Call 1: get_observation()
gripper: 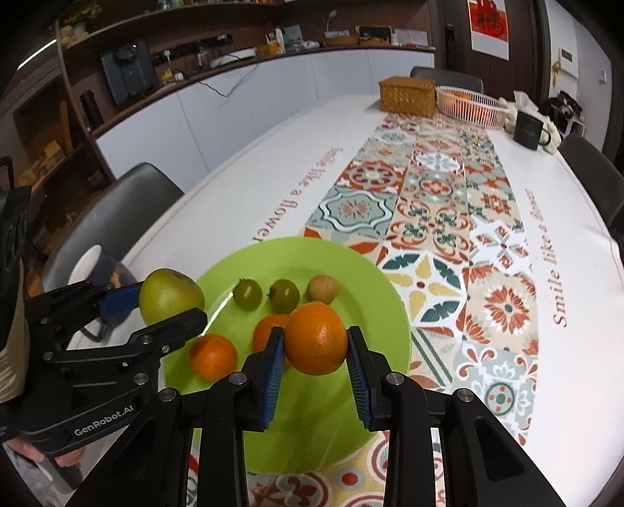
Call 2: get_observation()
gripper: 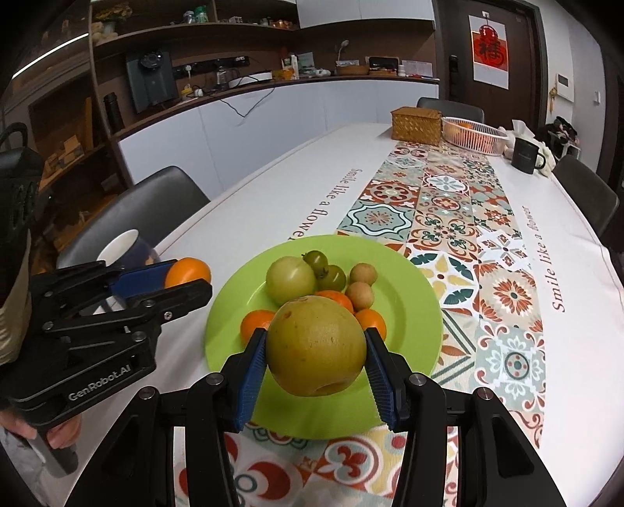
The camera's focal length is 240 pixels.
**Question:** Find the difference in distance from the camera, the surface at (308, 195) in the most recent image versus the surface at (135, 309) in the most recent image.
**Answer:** 32.3 cm

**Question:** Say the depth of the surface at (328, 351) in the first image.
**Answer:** 9.5 cm

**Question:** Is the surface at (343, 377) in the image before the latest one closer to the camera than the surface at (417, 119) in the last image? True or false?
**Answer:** true

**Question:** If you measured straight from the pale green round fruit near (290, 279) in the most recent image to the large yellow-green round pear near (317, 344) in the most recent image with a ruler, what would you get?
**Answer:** 12.7 cm

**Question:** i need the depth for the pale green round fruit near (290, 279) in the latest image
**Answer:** 21.4 cm

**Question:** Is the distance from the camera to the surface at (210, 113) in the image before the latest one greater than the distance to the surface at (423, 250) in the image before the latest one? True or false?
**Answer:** true

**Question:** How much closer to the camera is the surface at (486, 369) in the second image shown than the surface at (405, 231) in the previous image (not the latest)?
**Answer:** 9.9 cm

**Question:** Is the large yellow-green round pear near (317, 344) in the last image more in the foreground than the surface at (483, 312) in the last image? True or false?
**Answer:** true

